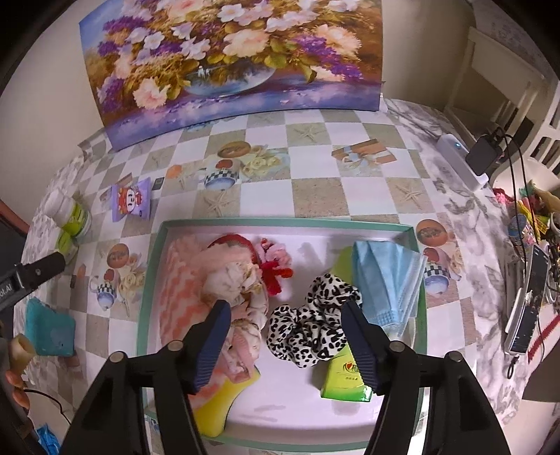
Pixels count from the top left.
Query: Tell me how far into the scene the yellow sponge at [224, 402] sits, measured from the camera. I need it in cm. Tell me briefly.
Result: 14.9 centimeters, roughly.
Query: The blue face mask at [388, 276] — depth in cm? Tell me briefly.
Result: Estimated at 15.9 centimeters.
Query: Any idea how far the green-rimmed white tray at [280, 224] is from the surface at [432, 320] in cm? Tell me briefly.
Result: Around 20.6 centimeters, point to point.
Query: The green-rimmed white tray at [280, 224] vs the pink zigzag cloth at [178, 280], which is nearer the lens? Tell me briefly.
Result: The pink zigzag cloth is closest.
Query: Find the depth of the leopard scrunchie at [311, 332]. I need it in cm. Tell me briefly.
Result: I'd estimate 16.5 centimeters.
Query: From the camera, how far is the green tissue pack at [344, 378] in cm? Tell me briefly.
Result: That's 15.7 centimeters.
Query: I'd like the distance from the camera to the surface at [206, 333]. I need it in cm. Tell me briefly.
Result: 8.1 centimeters.
